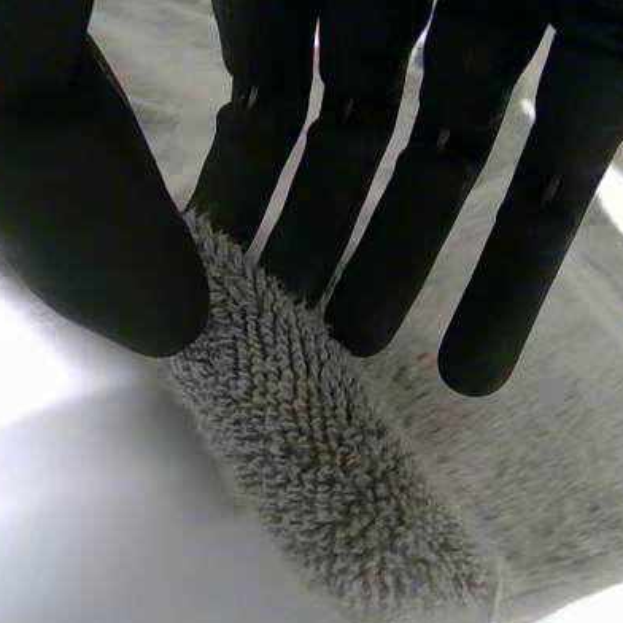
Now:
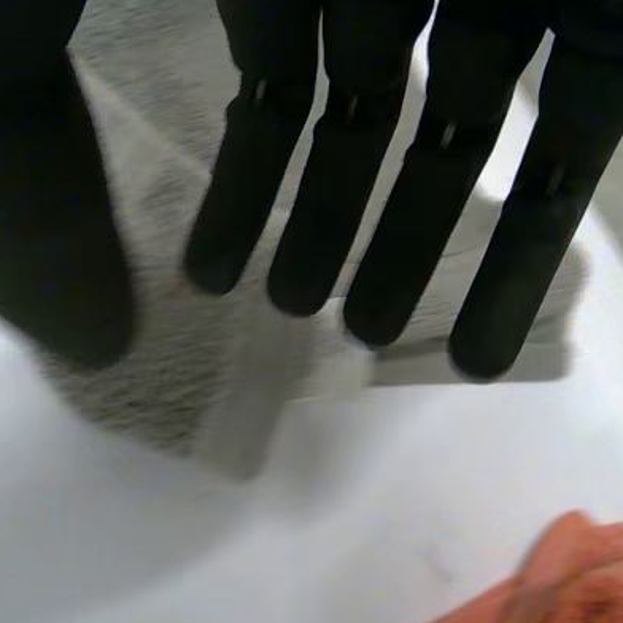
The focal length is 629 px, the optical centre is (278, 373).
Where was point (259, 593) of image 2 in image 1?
out of view
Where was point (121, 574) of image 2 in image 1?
out of view
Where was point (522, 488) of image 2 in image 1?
out of view
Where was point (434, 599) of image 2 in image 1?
out of view
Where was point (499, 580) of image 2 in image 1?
out of view
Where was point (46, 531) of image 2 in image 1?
out of view
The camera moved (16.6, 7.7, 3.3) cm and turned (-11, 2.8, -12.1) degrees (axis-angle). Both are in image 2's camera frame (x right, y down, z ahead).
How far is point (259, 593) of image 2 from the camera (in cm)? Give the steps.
Match in image 1: out of view, so can't triangulate
Estimated depth: about 18.7 cm
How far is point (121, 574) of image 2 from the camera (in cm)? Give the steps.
Match in image 1: out of view, so can't triangulate
Estimated depth: about 16.6 cm
